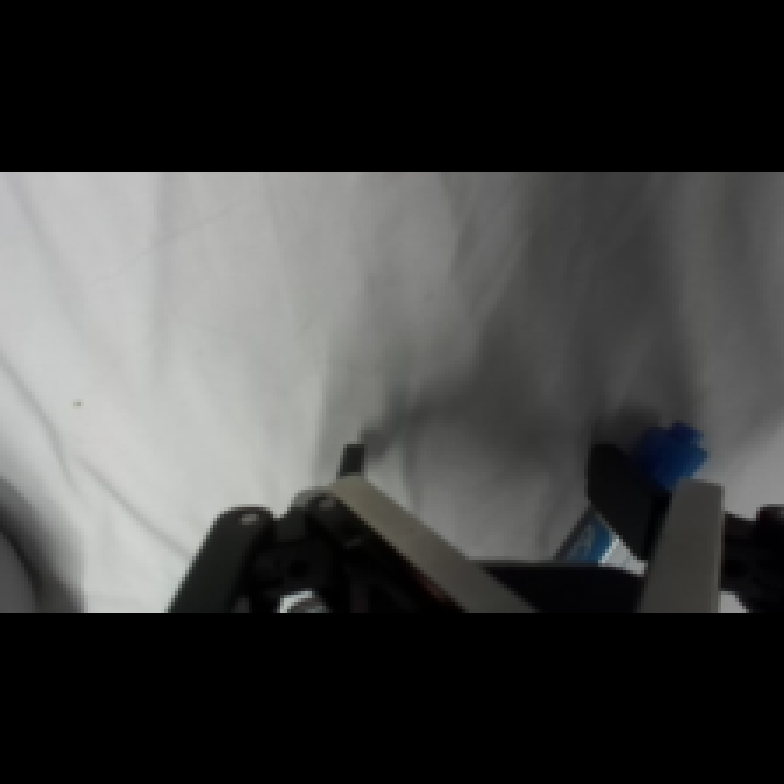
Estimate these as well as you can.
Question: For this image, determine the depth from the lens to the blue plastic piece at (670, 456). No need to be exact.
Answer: about 14cm

